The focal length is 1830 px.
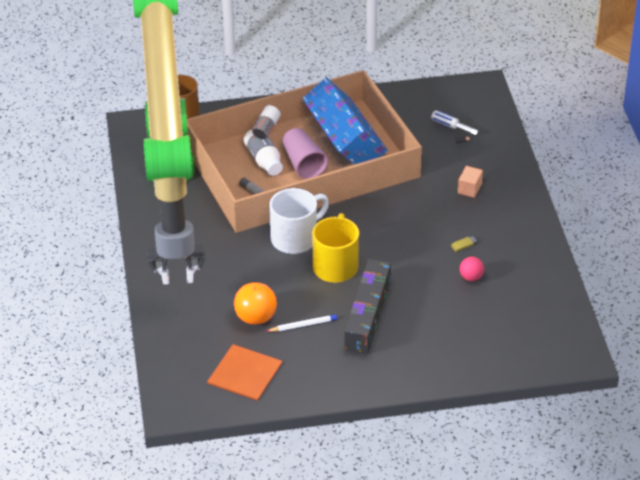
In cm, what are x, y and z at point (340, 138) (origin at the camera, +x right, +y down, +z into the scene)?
(3.9, -19.2, 344.9)

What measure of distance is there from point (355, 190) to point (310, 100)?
21.8 cm

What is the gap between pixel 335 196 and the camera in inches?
135.15

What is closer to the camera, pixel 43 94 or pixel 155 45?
pixel 155 45

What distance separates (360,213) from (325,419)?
0.503 m

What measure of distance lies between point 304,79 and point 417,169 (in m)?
1.395

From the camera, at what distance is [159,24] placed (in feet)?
10.011

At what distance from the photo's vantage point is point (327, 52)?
4908 mm

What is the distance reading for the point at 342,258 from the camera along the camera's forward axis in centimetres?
324.9

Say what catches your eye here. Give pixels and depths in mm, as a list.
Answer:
- block (470, 181): 3429 mm
- mug (294, 219): 3286 mm

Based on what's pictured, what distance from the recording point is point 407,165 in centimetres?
345.9

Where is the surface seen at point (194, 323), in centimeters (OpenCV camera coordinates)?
(-22.1, 14.7, 321.5)

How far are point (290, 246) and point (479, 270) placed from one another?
1.144 ft

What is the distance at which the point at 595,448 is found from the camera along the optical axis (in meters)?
3.891

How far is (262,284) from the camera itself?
3.197m

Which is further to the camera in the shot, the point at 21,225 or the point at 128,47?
the point at 128,47

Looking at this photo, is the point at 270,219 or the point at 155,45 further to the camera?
the point at 270,219

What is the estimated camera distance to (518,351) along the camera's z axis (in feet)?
10.362
